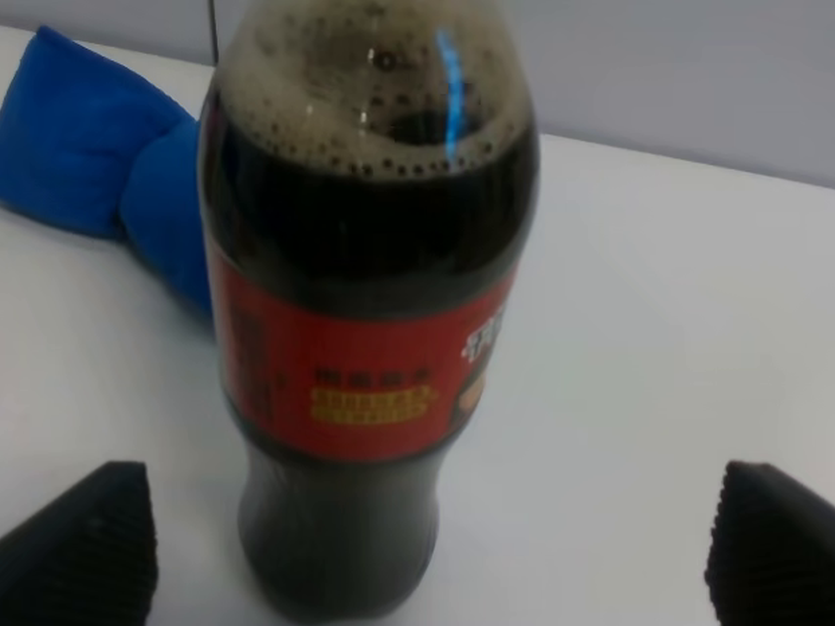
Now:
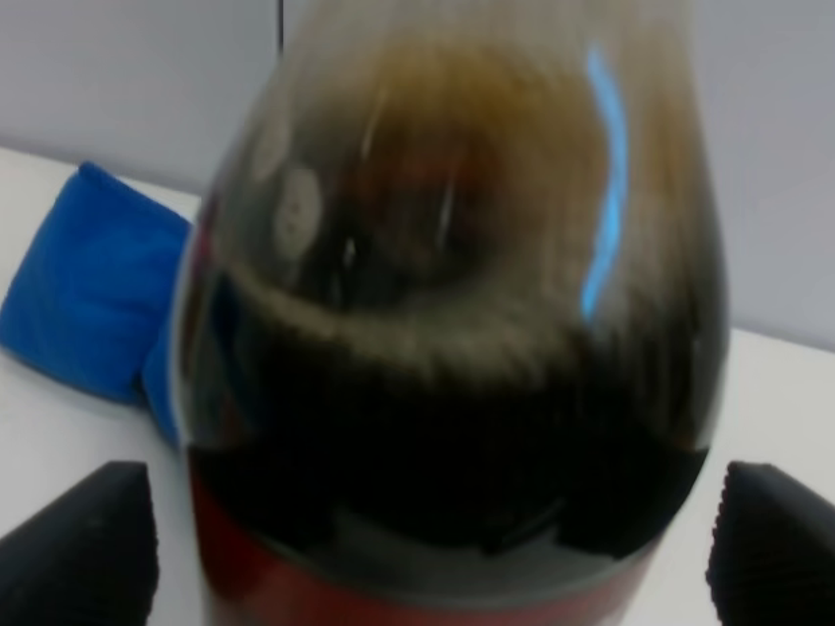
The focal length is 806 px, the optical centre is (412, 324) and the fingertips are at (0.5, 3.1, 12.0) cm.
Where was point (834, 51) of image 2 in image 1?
out of view
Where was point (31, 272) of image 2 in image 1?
[8, 126]
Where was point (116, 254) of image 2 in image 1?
[83, 108]
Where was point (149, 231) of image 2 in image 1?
[108, 87]
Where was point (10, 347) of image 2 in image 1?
out of view
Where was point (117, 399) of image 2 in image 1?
[96, 234]
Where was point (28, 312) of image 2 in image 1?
[11, 162]
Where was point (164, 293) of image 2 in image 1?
[129, 140]
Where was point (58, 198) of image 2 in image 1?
[22, 60]
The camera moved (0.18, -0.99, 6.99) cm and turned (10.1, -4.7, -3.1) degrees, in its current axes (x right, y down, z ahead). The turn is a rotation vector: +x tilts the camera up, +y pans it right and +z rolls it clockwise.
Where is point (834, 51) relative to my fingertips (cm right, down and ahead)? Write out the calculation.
In image 1: out of view, so can't triangulate
Estimated depth ~ 29.4 cm
Right of the camera ~ 15.2 cm
Down from the camera ~ -9.8 cm
Offset = (right, down, depth) - fingertips = (15.2, -9.8, 29.4) - (0.5, 3.1, 12.0) = (14.7, -12.9, 17.4) cm
If I closed now, would that point be between the fingertips? no
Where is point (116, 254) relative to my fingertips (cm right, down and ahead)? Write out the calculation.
In image 1: (83, 108)
Lens distortion: small
With the camera's turn undone = (83, 108) rotated by (-10.1, 4.7, 3.1) degrees = (174, 244)
Parallax in x = 174 - 116 = 58 px
Pixels from centre = 174 - 412 = -238 px
Depth = (focal length * move right - pixels from centre * move ahead) / parallax = (806 * 0.18 - (-238) * 6.99) / 58 = (145.08 - (-1663.62)) / 58 = 1808.7 / 58 = 31.2 cm
Right of the camera = (x - centre x) * depth / focal length = (116 - 412) * 31.2 / 806 = -11.5 cm
Down from the camera = (y - centre y) * depth / focal length = (254 - 324) * 31.2 / 806 = -2.7 cm
Offset = (right, down, depth) - fingertips = (-11.5, -2.7, 31.2) - (0.5, 3.1, 12.0) = (-12.0, -5.8, 19.2) cm
If I closed now, would that point be between the fingertips? no
